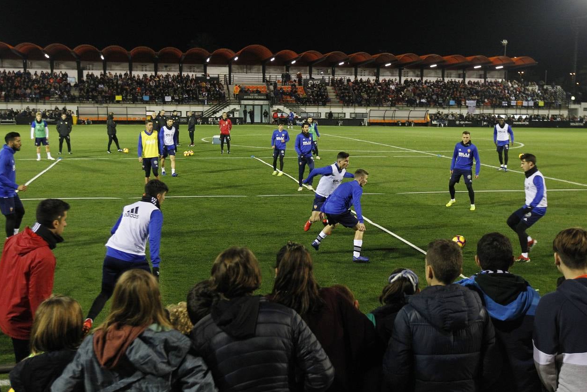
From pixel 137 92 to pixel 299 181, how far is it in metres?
56.7

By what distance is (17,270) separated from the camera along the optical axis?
518 cm

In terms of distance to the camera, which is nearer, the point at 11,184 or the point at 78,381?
the point at 78,381

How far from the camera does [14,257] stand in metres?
5.23

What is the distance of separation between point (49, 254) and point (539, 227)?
11590mm

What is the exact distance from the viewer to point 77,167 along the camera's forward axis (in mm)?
23371

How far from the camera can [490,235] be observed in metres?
4.72

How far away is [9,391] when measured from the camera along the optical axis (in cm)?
413

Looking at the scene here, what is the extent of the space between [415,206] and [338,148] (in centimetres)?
1804

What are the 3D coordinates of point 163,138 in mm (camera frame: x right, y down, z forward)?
(-4977, -2206, 21337)

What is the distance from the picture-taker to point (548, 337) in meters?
3.83

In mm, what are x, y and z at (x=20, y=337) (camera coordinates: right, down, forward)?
(-2597, 1344, 5309)

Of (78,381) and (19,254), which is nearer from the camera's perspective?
(78,381)

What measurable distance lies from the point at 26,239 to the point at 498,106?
8069 centimetres

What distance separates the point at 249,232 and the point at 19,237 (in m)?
7.19

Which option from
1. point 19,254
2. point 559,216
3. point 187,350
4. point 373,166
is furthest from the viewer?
point 373,166

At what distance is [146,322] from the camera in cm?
335

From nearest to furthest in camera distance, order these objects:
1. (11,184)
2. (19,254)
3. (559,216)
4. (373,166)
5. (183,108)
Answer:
(19,254), (11,184), (559,216), (373,166), (183,108)

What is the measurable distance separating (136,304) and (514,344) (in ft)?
9.13

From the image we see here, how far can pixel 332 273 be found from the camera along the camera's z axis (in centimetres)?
956

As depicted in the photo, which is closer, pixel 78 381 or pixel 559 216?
pixel 78 381

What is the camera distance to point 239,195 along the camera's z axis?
1714 centimetres

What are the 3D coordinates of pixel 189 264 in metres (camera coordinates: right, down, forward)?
(-1.83, 1.21, 9.86)
